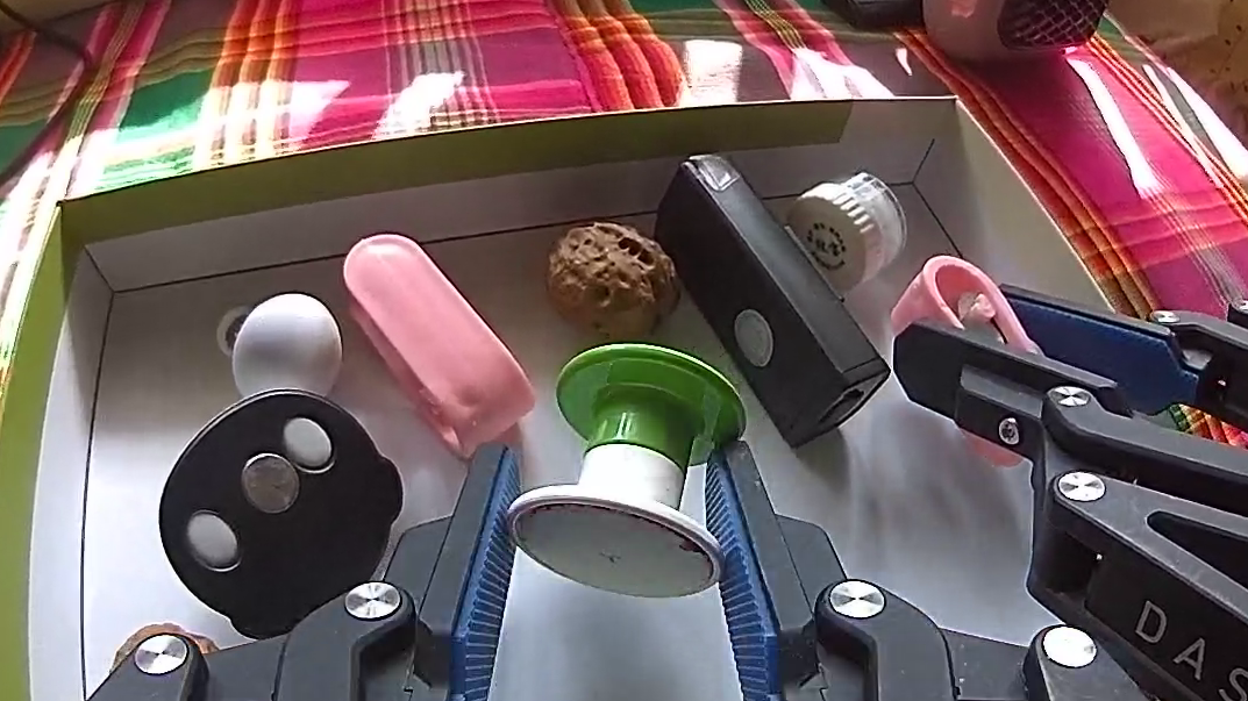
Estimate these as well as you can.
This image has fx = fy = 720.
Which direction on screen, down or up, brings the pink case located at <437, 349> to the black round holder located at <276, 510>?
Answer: down
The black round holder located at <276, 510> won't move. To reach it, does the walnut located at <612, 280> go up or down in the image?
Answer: down
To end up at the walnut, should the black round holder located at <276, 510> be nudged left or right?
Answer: right
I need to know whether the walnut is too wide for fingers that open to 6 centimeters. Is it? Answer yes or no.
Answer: no
